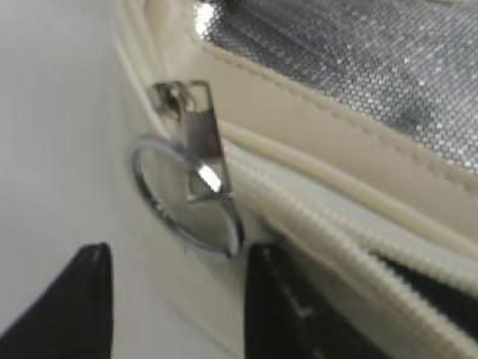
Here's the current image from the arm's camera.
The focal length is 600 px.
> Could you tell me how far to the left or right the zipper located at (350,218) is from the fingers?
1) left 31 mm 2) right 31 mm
2
